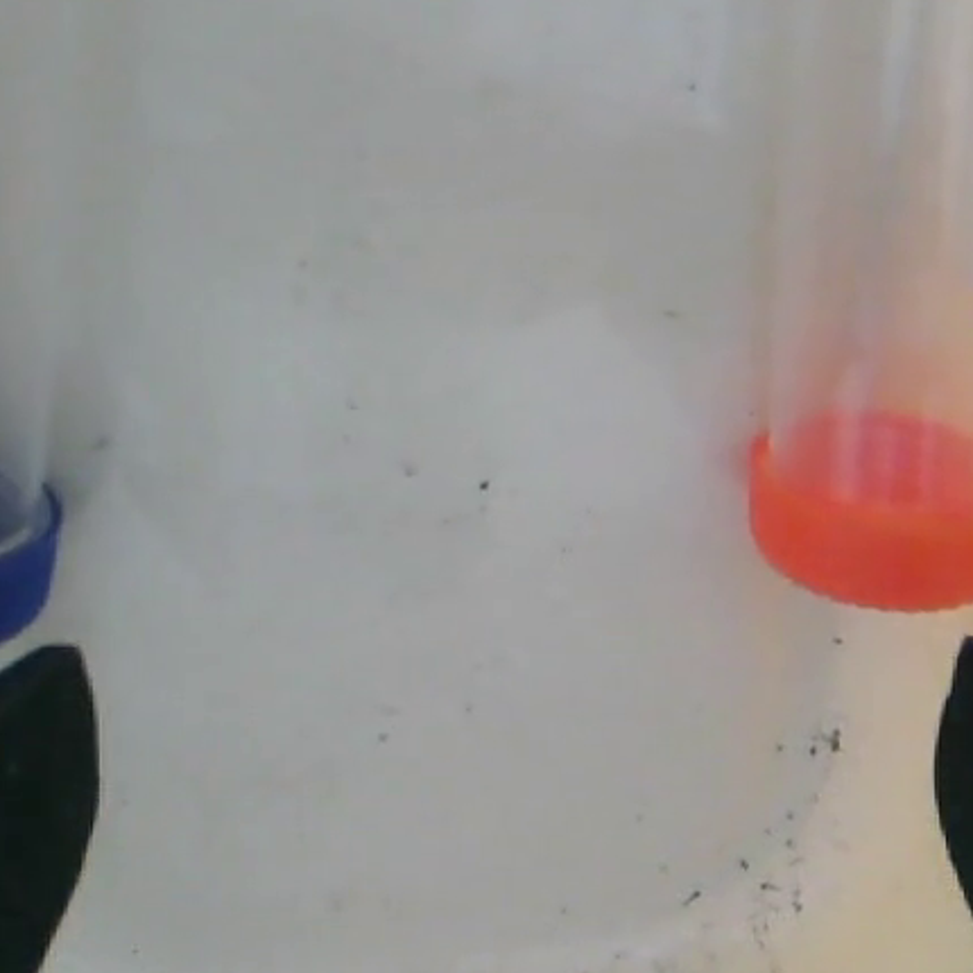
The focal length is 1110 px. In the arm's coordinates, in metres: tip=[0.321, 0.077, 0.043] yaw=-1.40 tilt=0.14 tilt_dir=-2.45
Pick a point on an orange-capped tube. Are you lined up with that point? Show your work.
Orange-capped tube: at (924, 32)
Going straight down, the gripper lands at: (499, 517)
Gap right in the picture ≈ 0.049 m
Gap up in the picture ≈ 0.066 m
Picture right, in the arm's axes = (cos(yaw), sin(yaw)) = (cos(-1.40), sin(-1.40)) = (0.170, -0.985)
Picture up, in the arm's axes = (-sin(yaw), cos(yaw)) = (0.985, 0.170)
Move = gap right × picture right + gap up × picture up = 0.049 × (0.170, -0.985) + 0.066 × (0.985, 0.170) = (0.073, -0.037) m
Target = tip + move = (0.321, 0.077) + (0.073, -0.037) = (0.394, 0.040) m
Distance to move = √(0.073² + (-0.037)²) = 0.082 m
Lined up (within 0.02 m)? 0.082 ≥ 0.02, so no
